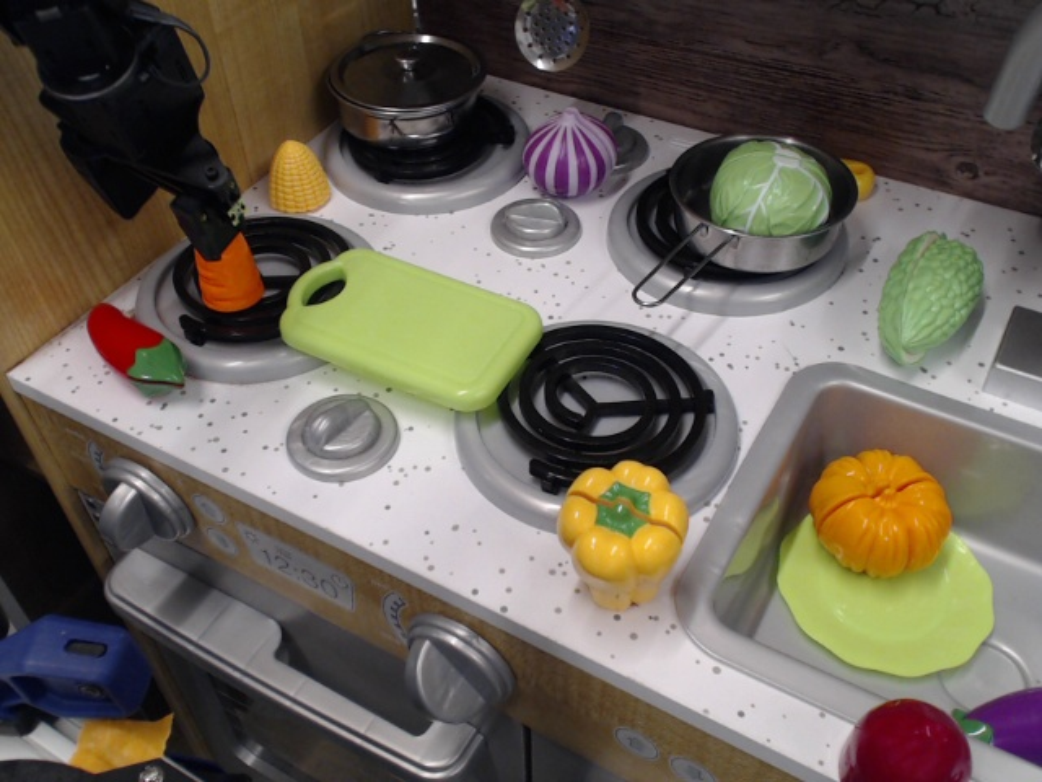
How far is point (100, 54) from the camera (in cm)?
37.8
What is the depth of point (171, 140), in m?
0.429
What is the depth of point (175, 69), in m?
0.417
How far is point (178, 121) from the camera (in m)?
0.433
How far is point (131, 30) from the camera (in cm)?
39.9
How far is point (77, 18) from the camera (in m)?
0.362
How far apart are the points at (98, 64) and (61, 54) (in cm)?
1.3
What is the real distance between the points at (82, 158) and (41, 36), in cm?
9.0
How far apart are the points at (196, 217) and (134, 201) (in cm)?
7.9
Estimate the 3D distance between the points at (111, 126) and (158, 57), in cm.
3.4
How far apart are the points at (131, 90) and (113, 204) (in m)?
0.095
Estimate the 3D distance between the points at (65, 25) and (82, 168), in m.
0.106
